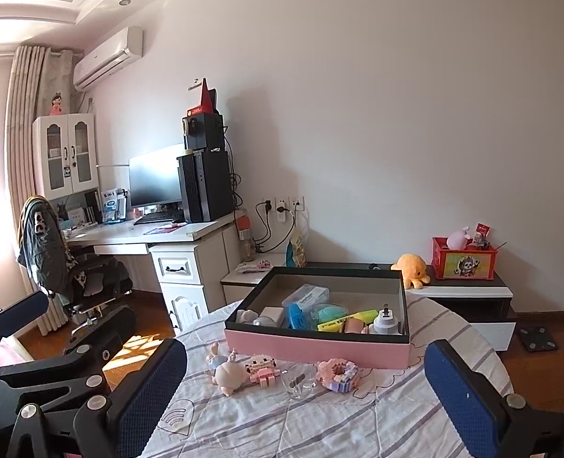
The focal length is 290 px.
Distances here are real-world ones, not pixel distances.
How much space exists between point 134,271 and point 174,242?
1.296 meters

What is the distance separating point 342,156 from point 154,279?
5.696 ft

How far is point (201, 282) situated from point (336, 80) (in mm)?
1266

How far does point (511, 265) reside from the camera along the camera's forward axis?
1261mm

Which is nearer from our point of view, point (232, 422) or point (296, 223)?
point (232, 422)

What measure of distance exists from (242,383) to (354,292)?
323 millimetres

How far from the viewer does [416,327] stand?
1.408 ft

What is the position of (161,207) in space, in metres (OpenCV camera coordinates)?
(-0.849, -0.170, 1.892)

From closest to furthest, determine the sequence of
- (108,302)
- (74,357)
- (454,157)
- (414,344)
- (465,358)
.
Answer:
(74,357) → (465,358) → (414,344) → (454,157) → (108,302)

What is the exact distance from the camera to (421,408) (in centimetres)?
25.9

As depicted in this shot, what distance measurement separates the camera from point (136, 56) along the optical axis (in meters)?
1.719

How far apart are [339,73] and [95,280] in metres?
1.942

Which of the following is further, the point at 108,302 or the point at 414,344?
the point at 108,302

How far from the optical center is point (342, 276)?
58.2cm

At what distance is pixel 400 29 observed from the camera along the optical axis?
120.6 cm

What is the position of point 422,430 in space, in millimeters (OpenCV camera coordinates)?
(154, 220, 229)

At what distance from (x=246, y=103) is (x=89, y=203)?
5.595ft

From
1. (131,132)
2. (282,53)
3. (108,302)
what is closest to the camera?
(282,53)

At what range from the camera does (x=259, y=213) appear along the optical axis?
1.687 metres

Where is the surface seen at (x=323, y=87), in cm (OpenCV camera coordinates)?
(21.4, -79.2, 142.8)

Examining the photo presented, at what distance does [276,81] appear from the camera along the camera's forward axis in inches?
59.04

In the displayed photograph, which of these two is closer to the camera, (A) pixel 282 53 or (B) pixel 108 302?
(A) pixel 282 53

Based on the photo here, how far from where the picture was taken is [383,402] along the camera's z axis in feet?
0.936
